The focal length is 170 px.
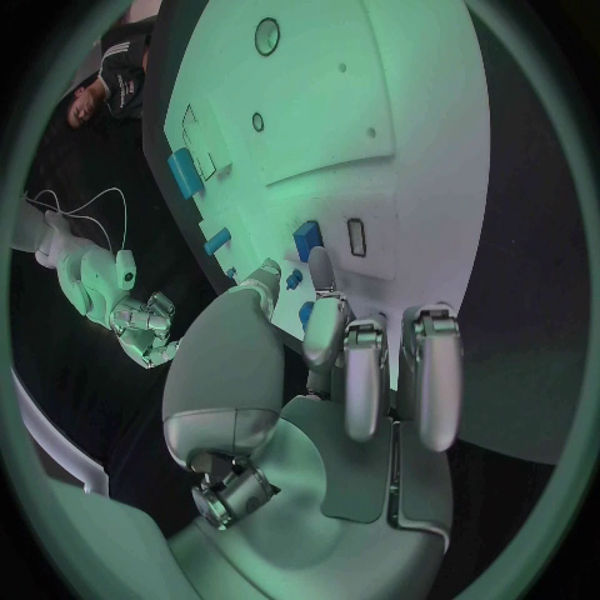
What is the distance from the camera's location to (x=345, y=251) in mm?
123

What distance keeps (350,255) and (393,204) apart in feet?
0.148

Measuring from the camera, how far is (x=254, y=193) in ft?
0.518

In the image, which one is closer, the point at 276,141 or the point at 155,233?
the point at 276,141

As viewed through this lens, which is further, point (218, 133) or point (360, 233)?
point (218, 133)

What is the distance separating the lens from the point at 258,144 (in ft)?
0.362

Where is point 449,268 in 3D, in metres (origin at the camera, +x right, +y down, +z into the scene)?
(0.093, -0.017, 0.082)

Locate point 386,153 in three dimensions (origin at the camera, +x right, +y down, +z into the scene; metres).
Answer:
(0.043, -0.060, 0.067)

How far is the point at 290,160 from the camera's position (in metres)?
0.104

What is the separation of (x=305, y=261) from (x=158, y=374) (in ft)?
4.233

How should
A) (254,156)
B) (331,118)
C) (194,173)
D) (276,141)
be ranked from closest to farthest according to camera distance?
(331,118), (276,141), (254,156), (194,173)

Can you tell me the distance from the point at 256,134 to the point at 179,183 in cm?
17.1

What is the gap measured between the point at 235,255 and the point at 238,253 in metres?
0.014

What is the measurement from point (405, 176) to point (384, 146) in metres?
0.018

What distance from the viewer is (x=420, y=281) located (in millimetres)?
102

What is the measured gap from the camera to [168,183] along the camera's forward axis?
0.329 metres

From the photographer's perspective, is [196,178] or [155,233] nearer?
[196,178]

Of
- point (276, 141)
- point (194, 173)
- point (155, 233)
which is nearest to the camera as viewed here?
point (276, 141)

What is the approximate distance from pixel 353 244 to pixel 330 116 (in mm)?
68

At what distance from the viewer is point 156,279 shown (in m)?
0.720

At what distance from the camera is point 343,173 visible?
9.5cm

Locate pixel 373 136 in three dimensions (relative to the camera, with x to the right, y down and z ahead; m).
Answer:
(0.036, -0.067, 0.066)

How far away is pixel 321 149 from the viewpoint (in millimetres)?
86
